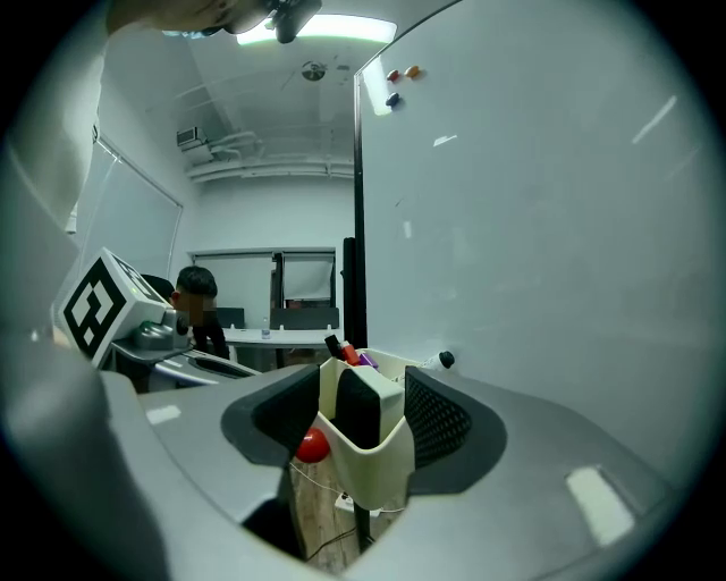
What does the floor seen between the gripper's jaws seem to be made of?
It seems to be made of wood or a wood-look material.
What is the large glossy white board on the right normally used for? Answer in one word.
Writing
Depth of the eraser near (360, 406) from the viewer? (in m)
0.10 meters.
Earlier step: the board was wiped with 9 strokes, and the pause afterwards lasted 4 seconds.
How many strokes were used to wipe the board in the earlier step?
9 strokes
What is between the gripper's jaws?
A cream holder with a white and black eraser
What depth would a depth sensor at the camera report for the surface at (372, 304)? (in m)
0.23 meters.
